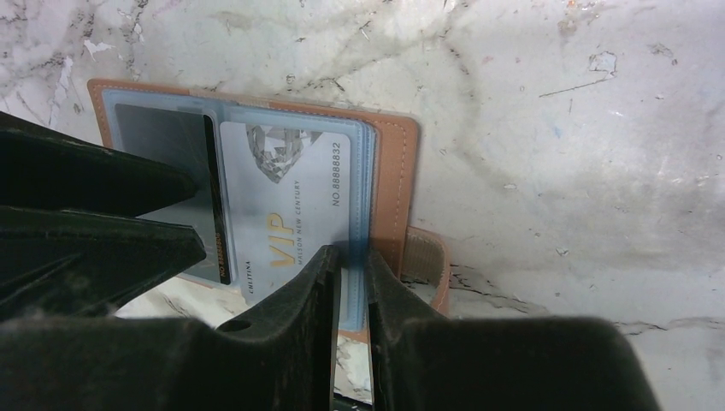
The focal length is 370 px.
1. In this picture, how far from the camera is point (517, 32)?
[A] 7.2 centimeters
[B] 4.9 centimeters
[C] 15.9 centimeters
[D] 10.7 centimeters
D
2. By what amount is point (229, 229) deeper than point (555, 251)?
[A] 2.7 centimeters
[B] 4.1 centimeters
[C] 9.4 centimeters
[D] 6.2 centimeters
B
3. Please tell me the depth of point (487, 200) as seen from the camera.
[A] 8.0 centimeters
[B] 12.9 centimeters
B
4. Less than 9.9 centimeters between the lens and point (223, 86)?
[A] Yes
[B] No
B
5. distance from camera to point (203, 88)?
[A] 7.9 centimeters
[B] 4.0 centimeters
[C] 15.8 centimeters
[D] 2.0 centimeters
C
